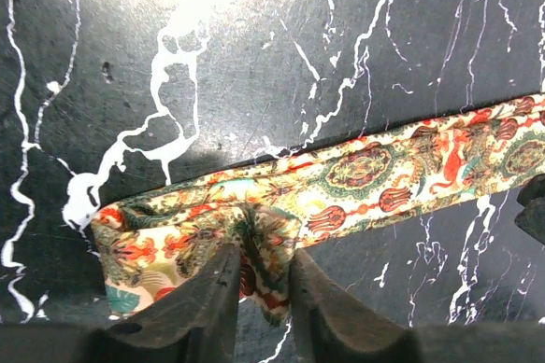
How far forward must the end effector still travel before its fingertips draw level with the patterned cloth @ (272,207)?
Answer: Roughly 1.8cm.
